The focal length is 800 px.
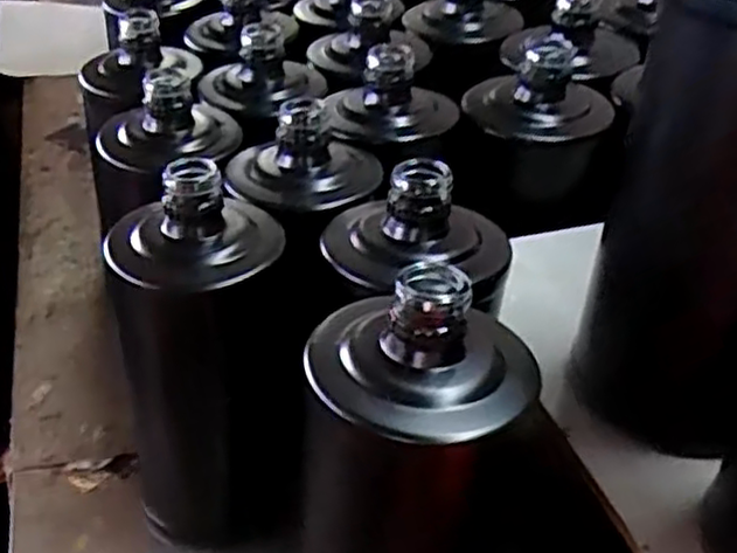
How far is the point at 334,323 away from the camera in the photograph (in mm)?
303

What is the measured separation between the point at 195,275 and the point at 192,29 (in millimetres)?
295

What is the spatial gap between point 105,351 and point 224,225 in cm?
22.0

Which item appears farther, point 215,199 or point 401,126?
point 401,126

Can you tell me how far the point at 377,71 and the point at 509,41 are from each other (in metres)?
0.132

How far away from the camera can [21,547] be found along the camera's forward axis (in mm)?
391

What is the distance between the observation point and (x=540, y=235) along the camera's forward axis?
1.518 feet

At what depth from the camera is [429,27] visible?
576mm

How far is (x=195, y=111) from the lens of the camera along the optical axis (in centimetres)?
43.8

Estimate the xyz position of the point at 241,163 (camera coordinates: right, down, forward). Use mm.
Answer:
(-67, -57, 410)

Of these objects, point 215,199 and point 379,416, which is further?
point 215,199

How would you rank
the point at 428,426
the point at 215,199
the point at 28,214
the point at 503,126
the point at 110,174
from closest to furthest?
1. the point at 428,426
2. the point at 215,199
3. the point at 110,174
4. the point at 503,126
5. the point at 28,214

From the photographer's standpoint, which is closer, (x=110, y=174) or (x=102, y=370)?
(x=110, y=174)

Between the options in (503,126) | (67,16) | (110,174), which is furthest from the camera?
(67,16)

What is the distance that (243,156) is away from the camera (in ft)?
1.358

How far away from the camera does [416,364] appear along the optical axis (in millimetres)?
275

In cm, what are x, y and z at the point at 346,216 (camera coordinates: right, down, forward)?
(-1.3, -2.6, 37.1)

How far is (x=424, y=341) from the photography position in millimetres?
270

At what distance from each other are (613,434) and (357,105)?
0.223m

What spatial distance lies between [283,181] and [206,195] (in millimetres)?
68

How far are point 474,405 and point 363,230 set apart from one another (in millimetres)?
117

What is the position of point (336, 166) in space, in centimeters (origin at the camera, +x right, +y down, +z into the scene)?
(-1.8, -5.3, 40.5)

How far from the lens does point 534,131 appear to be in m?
0.462
